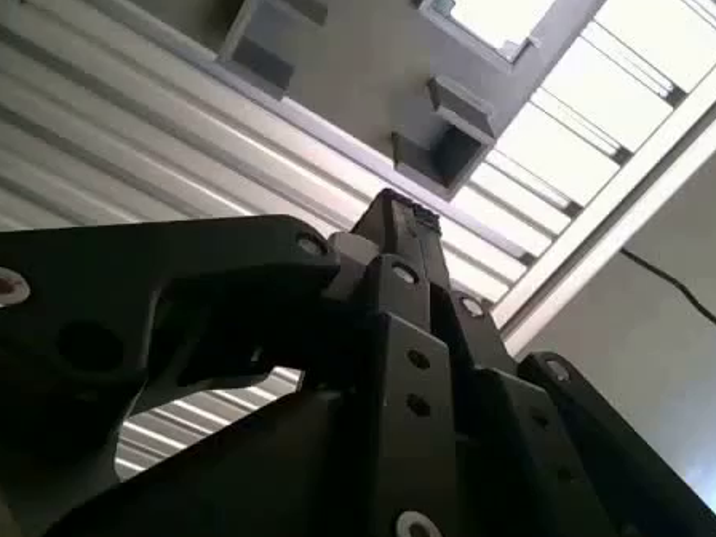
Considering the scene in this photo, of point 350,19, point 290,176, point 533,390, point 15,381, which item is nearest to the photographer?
point 15,381

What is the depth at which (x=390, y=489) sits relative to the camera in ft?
0.216

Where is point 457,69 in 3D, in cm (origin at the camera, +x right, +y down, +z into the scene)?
(4.9, -9.8, 30.7)

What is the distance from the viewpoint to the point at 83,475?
0.070 metres

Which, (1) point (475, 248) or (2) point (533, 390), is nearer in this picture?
(2) point (533, 390)

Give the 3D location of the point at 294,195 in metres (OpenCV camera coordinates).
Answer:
(-0.035, -0.041, 0.356)

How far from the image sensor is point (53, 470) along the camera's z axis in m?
0.069

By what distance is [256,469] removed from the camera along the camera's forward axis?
71 millimetres

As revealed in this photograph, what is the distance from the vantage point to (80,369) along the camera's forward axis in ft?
0.225

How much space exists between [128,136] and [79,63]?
0.043 meters

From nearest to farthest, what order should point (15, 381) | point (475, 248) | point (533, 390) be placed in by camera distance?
point (15, 381) < point (533, 390) < point (475, 248)

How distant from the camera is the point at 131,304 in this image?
7.9cm

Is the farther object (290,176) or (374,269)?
(290,176)

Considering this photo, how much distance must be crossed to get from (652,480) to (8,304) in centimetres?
9.0

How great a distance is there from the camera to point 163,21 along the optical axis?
304 mm

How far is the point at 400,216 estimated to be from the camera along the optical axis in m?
0.145

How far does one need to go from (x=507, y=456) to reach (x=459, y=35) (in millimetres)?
246

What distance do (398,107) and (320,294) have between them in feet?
0.757

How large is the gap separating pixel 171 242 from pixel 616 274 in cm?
87.5

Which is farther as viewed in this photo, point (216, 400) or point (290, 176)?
point (216, 400)

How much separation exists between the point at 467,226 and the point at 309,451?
0.301 m

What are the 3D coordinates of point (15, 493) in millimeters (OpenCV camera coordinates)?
(-35, 23, 65)

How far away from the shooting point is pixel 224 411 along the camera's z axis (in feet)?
1.468
